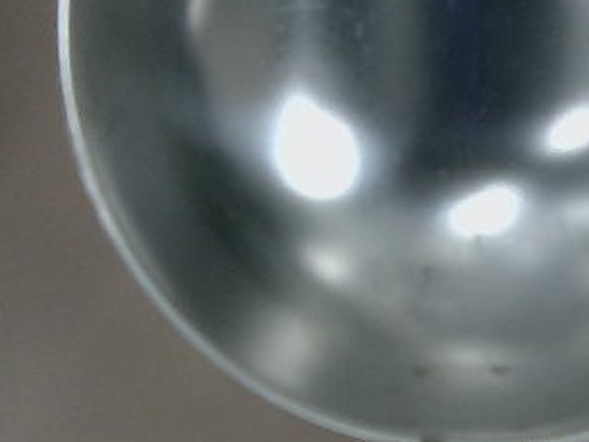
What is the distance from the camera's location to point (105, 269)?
1.045 feet

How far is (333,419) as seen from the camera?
103mm

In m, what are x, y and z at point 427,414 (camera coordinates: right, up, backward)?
(0.016, -0.023, -0.103)

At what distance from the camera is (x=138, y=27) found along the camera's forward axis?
11.8cm

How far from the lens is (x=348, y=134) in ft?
0.412

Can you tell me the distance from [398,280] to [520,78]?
1.29 inches

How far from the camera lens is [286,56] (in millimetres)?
126

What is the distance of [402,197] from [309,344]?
2.6cm

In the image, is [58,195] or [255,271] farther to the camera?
[58,195]

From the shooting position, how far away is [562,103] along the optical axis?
4.70 inches

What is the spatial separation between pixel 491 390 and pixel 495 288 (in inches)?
0.61

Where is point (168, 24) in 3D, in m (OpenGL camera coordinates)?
(-0.016, 0.026, -0.121)

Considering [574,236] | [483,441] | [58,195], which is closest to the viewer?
[483,441]

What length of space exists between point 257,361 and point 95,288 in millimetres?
224

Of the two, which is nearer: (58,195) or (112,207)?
(112,207)

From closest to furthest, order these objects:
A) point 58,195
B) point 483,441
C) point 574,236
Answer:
point 483,441 → point 574,236 → point 58,195

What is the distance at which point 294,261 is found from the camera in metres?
0.119

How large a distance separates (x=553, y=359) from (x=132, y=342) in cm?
24.4

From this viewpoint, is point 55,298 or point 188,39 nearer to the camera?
point 188,39

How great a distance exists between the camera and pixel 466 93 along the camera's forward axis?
0.405ft

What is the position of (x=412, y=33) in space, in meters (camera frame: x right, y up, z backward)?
(0.016, 0.026, -0.124)

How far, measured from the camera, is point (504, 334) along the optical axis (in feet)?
0.367
